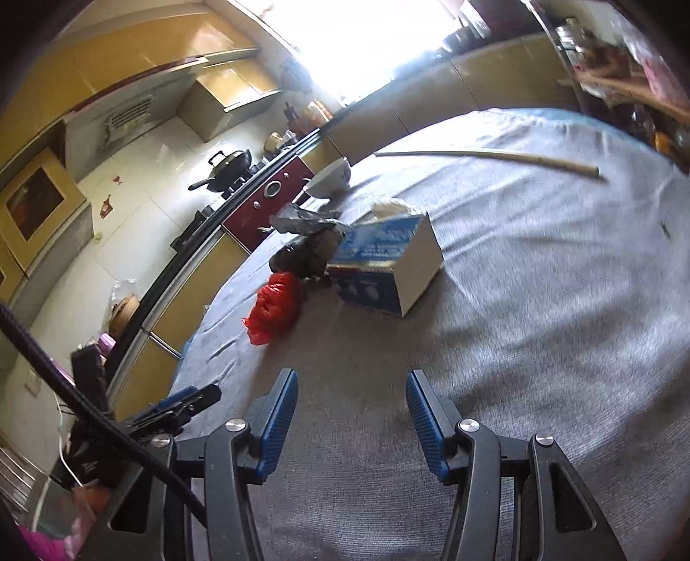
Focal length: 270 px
The longest side of the red bag is approximately 9 centimetres.
The depth of the pot is 108 centimetres.
The red bag has a width of 4 centimetres.
From the red bag at column 274, row 312 to the pot at column 228, row 170 it is 118 centimetres.
Measured from the camera, the red bag is 26 centimetres away.
